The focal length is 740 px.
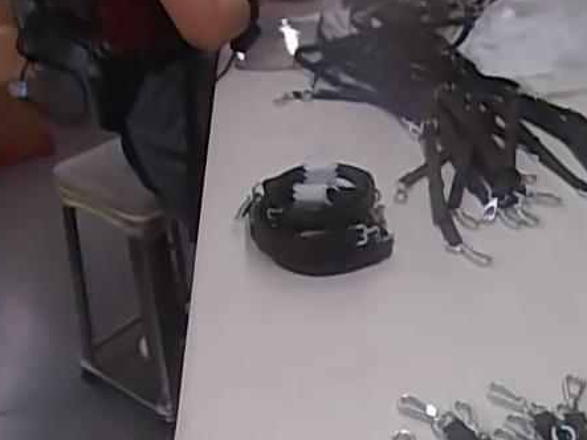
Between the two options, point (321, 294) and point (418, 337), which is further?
point (321, 294)

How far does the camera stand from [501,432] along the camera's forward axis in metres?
0.569

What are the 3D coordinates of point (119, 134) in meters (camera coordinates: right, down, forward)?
(-0.359, -0.177, 1.544)

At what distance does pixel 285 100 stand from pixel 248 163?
0.121 m

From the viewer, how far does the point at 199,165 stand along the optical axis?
55.90 inches

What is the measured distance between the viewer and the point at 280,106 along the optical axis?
119.5cm

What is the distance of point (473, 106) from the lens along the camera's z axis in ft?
3.665

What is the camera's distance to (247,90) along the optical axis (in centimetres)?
125.5

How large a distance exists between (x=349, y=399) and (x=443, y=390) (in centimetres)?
8.9

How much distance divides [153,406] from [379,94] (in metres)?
0.993

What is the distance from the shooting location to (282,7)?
1.630 metres

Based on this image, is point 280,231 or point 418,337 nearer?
point 418,337

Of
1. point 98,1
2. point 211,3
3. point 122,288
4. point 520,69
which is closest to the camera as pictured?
point 520,69

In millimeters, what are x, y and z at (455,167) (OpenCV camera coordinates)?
(209, -68, 951)

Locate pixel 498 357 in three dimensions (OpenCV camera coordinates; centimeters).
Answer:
(18.1, 12.1, 65.0)

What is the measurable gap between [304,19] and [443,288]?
99.5cm

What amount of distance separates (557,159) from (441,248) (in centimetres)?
27.4

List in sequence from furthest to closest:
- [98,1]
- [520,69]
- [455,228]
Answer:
[98,1] > [520,69] > [455,228]

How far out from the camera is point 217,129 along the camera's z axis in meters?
1.280

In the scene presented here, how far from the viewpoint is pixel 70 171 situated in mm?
1556

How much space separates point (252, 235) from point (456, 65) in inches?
25.40

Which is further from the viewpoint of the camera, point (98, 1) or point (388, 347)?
point (98, 1)

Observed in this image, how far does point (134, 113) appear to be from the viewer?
1.494 m
